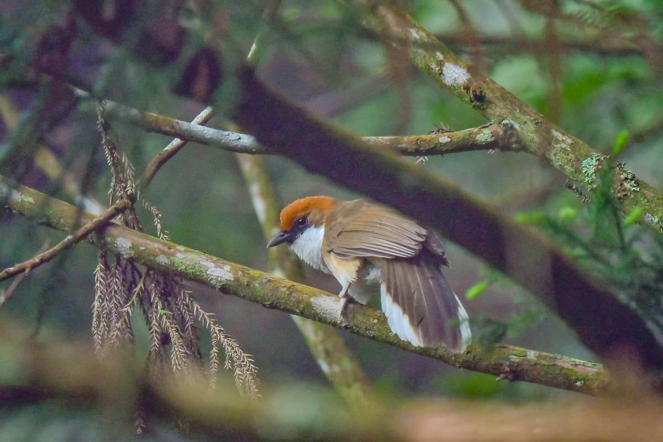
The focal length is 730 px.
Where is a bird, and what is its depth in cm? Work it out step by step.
Position in the image: (382, 263)
Endpoints: (293, 202), (470, 331)
Apparent size = sqrt((470 - 293)**2 + (331 - 202)**2) = 219 px
Physical size ~ 22.5 cm
Depth = focal length * physical size / apparent size = 730 * 22.5 / 219 = 75.0 cm
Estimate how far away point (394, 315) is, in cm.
67.7
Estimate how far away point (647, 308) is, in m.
0.605
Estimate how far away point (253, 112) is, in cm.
50.6
